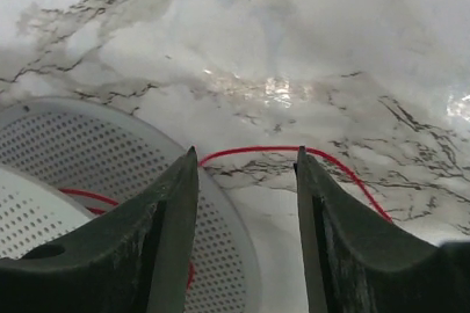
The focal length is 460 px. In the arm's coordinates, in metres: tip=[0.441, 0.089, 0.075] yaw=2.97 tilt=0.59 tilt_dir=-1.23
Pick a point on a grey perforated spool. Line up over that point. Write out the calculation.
Grey perforated spool: at (72, 144)
Spot straight below the gripper: (291, 103)
Offset right in the picture ≈ -0.125 m
Offset up in the picture ≈ -0.037 m
Picture right, in the arm's axes = (cos(yaw), sin(yaw)) = (cos(2.97), sin(2.97)) = (-0.985, 0.171)
Picture up, in the arm's axes = (-sin(yaw), cos(yaw)) = (-0.171, -0.985)
Move = offset right · picture right + offset up · picture up = -0.125 · (-0.985, 0.171) + (-0.037) · (-0.171, -0.985) = (0.129, 0.015) m
New position = tip + move = (0.441, 0.089) + (0.129, 0.015) = (0.570, 0.104) m
Distance to move = √(0.129² + 0.015²) = 0.130 m
Lined up before the move (within 0.02 m)? 0.130 ≥ 0.02, so no
